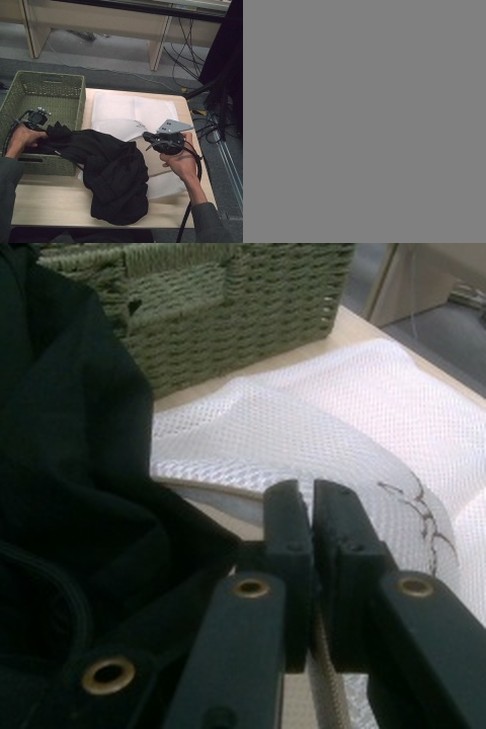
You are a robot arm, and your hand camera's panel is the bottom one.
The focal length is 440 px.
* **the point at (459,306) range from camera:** 213 centimeters
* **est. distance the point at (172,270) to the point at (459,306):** 228 centimeters
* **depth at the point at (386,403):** 39 centimeters
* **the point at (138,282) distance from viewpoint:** 28 centimeters
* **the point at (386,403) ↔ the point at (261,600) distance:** 36 centimeters
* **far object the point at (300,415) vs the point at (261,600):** the point at (300,415)
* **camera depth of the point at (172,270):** 29 centimeters
